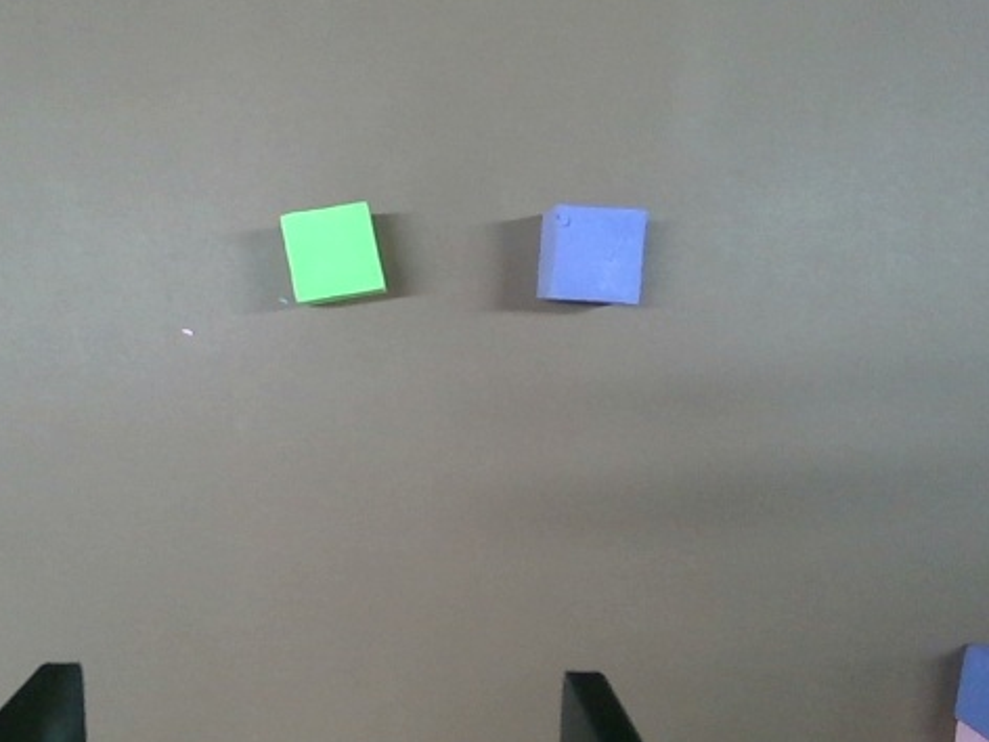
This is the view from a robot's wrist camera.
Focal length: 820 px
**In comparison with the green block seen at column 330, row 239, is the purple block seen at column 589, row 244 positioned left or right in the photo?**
right

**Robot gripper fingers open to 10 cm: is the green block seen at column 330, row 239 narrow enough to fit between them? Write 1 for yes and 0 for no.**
1

